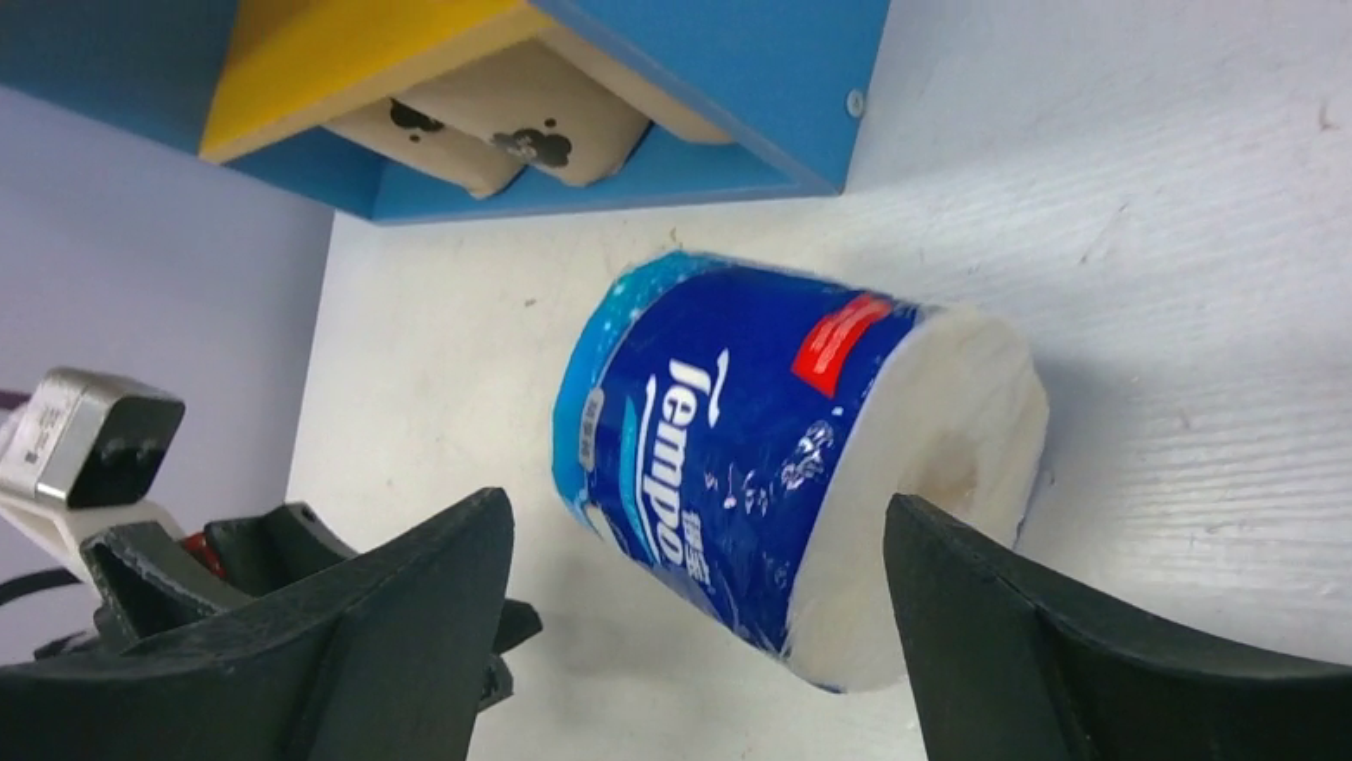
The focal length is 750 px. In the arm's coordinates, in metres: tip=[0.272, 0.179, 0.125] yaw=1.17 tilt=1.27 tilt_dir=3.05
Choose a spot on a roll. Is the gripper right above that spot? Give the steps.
Roll: pixel (780, 396)
Going straight down, the gripper lands at: (760, 515)
Gap right in the image ≈ 0.004 m
Gap up in the image ≈ 0.027 m
Image right, in the arm's axes = (cos(yaw), sin(yaw)) = (cos(1.17), sin(1.17)) = (0.390, 0.921)
Image up, in the arm's axes = (-sin(yaw), cos(yaw)) = (-0.921, 0.390)
Move = gap right × image right + gap up × image up = 0.004 × (0.390, 0.921) + 0.027 × (-0.921, 0.390) = (-0.023, 0.014) m
New position = tip + move = (0.272, 0.179) + (-0.023, 0.014) = (0.249, 0.193) m
Length of the move = √((-0.023)² + 0.014²) = 0.027 m
Lined up (within 0.02 m)? 0.027 ≥ 0.02, so no
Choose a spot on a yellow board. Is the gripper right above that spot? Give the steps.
Yellow board: pixel (327, 56)
Going straight down, the gripper lands at: (760, 515)
Gap right in the image ≈ -0.229 m
Gap up in the image ≈ 0.234 m
Image right, in the arm's axes = (cos(yaw), sin(yaw)) = (cos(1.17), sin(1.17)) = (0.390, 0.921)
Image up, in the arm's axes = (-sin(yaw), cos(yaw)) = (-0.921, 0.390)
Move = gap right × image right + gap up × image up = -0.229 × (0.390, 0.921) + 0.234 × (-0.921, 0.390) = (-0.305, -0.120) m
New position = tip + move = (0.272, 0.179) + (-0.305, -0.120) = (-0.033, 0.059) m
Length of the move = √((-0.305)² + (-0.120)²) = 0.328 m
Lined up (within 0.02 m)? 0.328 ≥ 0.02, so no
